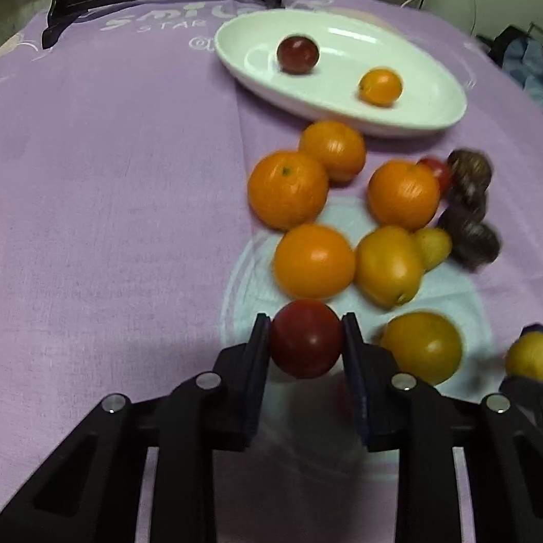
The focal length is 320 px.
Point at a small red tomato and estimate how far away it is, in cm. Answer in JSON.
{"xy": [305, 331], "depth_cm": 10.7}
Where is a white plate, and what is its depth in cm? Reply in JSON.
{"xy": [431, 103], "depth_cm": 29.3}
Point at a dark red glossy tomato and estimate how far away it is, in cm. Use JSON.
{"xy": [297, 54], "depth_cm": 24.7}
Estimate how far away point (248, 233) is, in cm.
17.4
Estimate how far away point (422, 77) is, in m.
0.32
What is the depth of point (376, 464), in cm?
11.8
